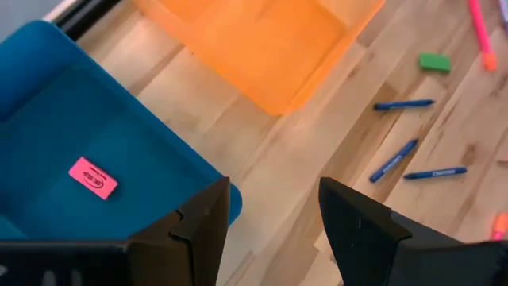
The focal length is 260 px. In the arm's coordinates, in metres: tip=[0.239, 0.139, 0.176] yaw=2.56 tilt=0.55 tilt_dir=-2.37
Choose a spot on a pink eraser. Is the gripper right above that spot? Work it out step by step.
Pink eraser: at (87, 174)
Where the gripper would land: (244, 192)
Error right in the picture ≈ -0.166 m
Error up in the picture ≈ 0.019 m
Picture right, in the arm's axes = (cos(yaw), sin(yaw)) = (cos(2.56), sin(2.56)) = (-0.836, 0.549)
Picture up, in the arm's axes = (-sin(yaw), cos(yaw)) = (-0.549, -0.836)
Move = error right * picture right + error up * picture up = -0.166 * (-0.836, 0.549) + 0.019 * (-0.549, -0.836) = (0.128, -0.107) m
Target = tip + move = (0.239, 0.139) + (0.128, -0.107) = (0.367, 0.032) m
Distance to move = sqrt(0.128^2 + (-0.107)^2) = 0.167 m
Lined up (within 0.02 m)? 0.167 >= 0.02, so no
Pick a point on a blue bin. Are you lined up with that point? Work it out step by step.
Blue bin: at (73, 116)
Where the gripper would land: (244, 192)
Error right in the picture ≈ -0.191 m
Error up in the picture ≈ 0.084 m
Picture right, in the arm's axes = (cos(yaw), sin(yaw)) = (cos(2.56), sin(2.56)) = (-0.836, 0.549)
Picture up, in the arm's axes = (-sin(yaw), cos(yaw)) = (-0.549, -0.836)
Move = error right * picture right + error up * picture up = -0.191 * (-0.836, 0.549) + 0.084 * (-0.549, -0.836) = (0.114, -0.175) m
Target = tip + move = (0.239, 0.139) + (0.114, -0.175) = (0.353, -0.036) m
Distance to move = sqrt(0.114^2 + (-0.175)^2) = 0.209 m
Lined up (within 0.02 m)? 0.209 >= 0.02, so no
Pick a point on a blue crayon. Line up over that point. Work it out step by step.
Blue crayon: at (394, 161)
Where the gripper would land: (244, 192)
Error right in the picture ≈ 0.189 m
Error up in the picture ≈ 0.037 m
Picture right, in the arm's axes = (cos(yaw), sin(yaw)) = (cos(2.56), sin(2.56)) = (-0.836, 0.549)
Picture up, in the arm's axes = (-sin(yaw), cos(yaw)) = (-0.549, -0.836)
Move = error right * picture right + error up * picture up = 0.189 * (-0.836, 0.549) + 0.037 * (-0.549, -0.836) = (-0.178, 0.073) m
Target = tip + move = (0.239, 0.139) + (-0.178, 0.073) = (0.061, 0.212) m
Distance to move = sqrt((-0.178)^2 + 0.073^2) = 0.192 m
Lined up already (within 0.02 m)? 0.192 >= 0.02, so no
